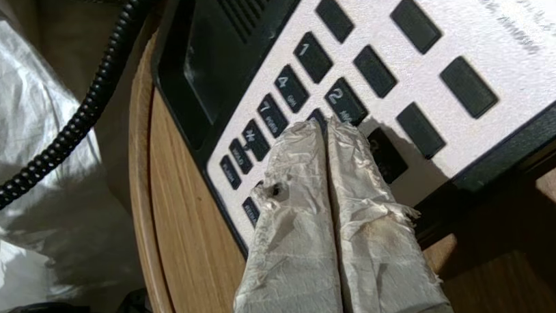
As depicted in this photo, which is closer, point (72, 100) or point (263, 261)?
point (263, 261)

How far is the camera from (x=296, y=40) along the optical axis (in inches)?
5.78

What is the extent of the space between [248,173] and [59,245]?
0.433 m

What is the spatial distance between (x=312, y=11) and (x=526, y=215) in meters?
0.097

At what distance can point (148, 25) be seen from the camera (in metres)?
0.284

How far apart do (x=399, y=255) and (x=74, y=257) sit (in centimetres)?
54.9

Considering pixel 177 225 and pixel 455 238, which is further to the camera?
pixel 177 225

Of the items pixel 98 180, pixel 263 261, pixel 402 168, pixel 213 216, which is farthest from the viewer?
pixel 98 180

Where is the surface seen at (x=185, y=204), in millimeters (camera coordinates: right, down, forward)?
(-60, 31, 282)

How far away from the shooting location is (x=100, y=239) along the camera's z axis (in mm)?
546

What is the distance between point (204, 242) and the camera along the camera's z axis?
27.1 cm

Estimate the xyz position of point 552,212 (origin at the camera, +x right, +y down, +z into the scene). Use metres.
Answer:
(0.088, 0.018, 0.137)

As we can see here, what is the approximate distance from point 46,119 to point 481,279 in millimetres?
425

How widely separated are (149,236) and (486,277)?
9.11 inches

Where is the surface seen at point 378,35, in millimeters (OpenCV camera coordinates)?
(28, -33, 122)

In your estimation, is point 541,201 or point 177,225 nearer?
point 541,201

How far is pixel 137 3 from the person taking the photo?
0.259 meters

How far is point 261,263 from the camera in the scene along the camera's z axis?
0.262ft

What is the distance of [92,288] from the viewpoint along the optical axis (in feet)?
1.905

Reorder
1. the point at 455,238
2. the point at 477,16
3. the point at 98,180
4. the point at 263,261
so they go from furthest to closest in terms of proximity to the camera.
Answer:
the point at 98,180 > the point at 455,238 > the point at 477,16 > the point at 263,261

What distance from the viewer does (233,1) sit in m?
0.166

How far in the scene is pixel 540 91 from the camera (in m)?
0.094

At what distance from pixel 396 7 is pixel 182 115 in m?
0.137
